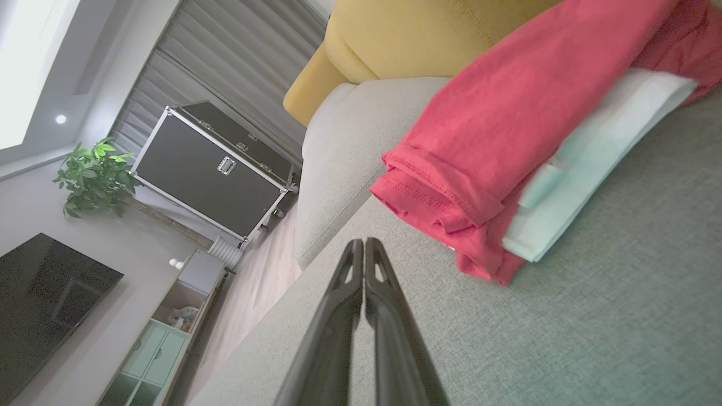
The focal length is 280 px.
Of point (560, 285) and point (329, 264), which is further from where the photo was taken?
point (329, 264)

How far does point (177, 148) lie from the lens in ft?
7.633

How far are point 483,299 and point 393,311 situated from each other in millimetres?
119

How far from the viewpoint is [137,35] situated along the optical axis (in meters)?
2.778

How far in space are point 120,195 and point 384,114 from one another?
11.048 feet

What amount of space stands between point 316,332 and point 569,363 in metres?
0.123

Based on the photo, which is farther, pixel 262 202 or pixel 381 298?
pixel 262 202

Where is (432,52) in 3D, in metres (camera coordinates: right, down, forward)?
(0.156, -0.379, 0.601)

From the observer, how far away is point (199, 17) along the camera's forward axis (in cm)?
283.0

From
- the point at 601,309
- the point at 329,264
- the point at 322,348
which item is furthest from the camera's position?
the point at 329,264

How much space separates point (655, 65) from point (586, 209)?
8.0cm

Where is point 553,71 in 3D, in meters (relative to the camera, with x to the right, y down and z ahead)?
(0.106, -0.085, 0.150)

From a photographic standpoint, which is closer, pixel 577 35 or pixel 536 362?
pixel 536 362

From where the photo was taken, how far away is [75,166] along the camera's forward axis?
8.379 ft

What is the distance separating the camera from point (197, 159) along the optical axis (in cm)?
239.2

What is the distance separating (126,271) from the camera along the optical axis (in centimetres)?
253.7

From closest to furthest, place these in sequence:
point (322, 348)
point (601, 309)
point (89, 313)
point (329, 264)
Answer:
1. point (322, 348)
2. point (601, 309)
3. point (329, 264)
4. point (89, 313)

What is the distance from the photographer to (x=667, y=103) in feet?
0.391

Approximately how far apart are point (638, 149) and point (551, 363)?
127 millimetres

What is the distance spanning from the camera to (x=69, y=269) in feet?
6.980

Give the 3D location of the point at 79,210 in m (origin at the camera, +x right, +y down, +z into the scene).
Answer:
(-2.741, -0.150, 2.597)

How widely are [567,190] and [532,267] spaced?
46 millimetres

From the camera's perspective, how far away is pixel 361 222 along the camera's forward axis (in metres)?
0.370
